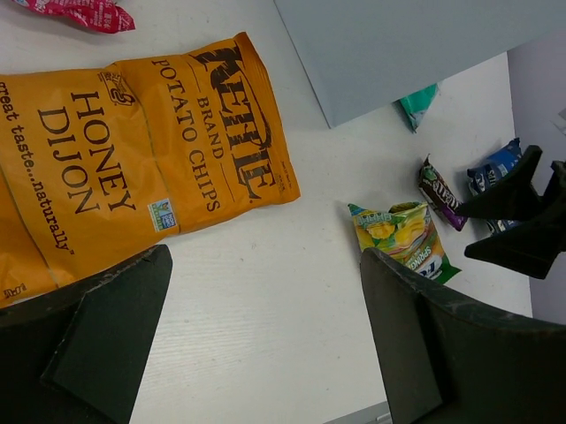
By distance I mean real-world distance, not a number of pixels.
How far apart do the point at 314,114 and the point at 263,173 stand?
5.44 inches

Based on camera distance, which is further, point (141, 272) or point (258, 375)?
point (258, 375)

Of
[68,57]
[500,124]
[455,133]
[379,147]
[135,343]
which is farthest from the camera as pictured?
[500,124]

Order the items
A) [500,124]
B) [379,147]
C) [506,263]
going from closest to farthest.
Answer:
[506,263] < [379,147] < [500,124]

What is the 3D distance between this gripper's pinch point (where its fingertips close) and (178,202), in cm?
15.9

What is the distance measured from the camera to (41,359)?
7.0cm

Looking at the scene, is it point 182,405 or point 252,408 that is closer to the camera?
point 182,405

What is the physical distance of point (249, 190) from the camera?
0.329 meters

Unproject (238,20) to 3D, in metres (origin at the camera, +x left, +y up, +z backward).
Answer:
(0.042, 0.216, -0.382)

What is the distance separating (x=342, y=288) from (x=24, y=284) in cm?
32.2

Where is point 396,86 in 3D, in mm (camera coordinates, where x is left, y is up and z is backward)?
(-122, 131, -351)

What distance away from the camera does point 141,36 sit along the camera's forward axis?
1.056 feet

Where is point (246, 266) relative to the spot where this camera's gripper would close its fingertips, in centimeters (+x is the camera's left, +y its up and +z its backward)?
(2.6, -3.6, -21.0)

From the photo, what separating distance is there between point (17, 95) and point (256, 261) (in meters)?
0.241

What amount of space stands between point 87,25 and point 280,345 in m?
0.346

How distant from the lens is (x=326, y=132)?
0.438m

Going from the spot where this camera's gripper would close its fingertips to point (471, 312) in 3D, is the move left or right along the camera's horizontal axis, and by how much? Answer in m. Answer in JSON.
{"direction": "right", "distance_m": 0.049}

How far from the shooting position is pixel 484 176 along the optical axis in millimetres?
596

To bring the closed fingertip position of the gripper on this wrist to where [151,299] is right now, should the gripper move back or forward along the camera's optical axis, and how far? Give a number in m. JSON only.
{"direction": "back", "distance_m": 0.020}

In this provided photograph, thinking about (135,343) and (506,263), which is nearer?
(135,343)

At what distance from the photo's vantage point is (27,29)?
27.3 cm

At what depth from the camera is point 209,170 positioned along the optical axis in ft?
1.000

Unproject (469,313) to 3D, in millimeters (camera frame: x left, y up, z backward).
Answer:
(-43, -22, -76)

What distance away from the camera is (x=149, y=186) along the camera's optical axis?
27.3cm

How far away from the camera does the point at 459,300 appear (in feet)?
0.284

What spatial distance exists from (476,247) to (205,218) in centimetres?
30.4

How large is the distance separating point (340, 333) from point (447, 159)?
0.359 meters
